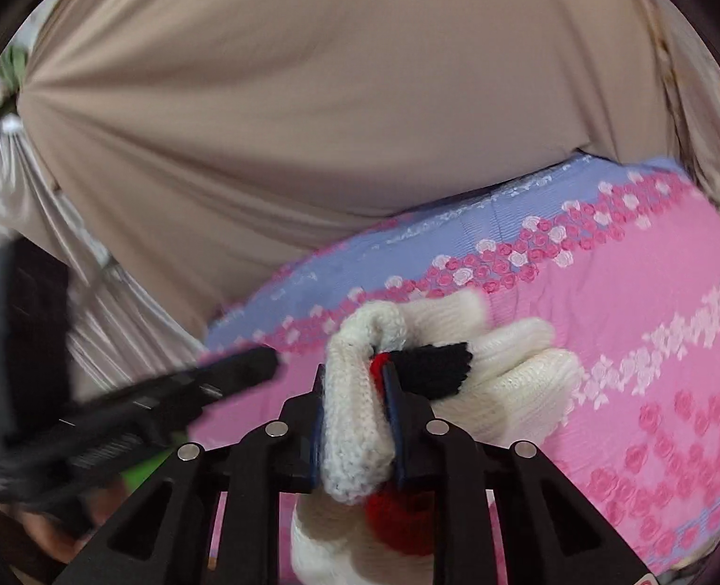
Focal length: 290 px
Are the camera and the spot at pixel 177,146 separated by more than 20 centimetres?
yes
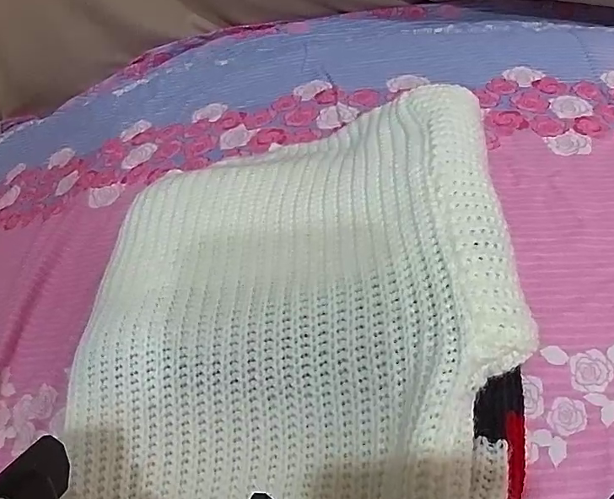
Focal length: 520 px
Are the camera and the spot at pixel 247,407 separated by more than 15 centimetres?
yes
